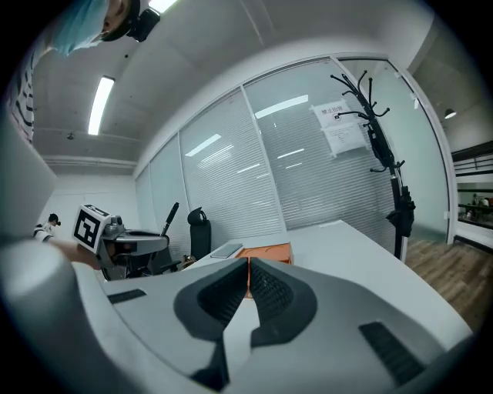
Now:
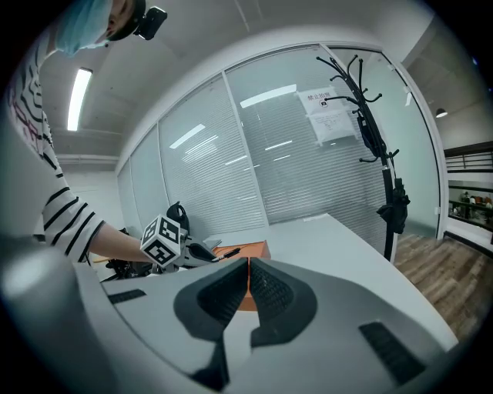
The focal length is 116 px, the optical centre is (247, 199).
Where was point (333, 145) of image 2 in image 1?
[346, 156]
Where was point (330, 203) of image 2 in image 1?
[343, 210]
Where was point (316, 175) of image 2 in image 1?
[330, 184]
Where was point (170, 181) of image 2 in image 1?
[190, 188]
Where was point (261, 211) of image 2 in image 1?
[279, 217]
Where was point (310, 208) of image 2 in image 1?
[325, 215]
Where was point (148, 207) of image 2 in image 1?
[165, 211]
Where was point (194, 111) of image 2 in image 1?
[214, 122]
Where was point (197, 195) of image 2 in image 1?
[217, 201]
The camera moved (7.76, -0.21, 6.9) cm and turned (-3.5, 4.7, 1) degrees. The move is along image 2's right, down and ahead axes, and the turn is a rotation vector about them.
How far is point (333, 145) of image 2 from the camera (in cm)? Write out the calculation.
In image 1: (346, 156)
Lens distortion: too large to triangulate
Depth by eye ≈ 69.5 cm
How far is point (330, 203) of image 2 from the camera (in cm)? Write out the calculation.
In image 1: (343, 210)
Lens distortion: too large to triangulate
Depth by eye ≈ 75.6 cm
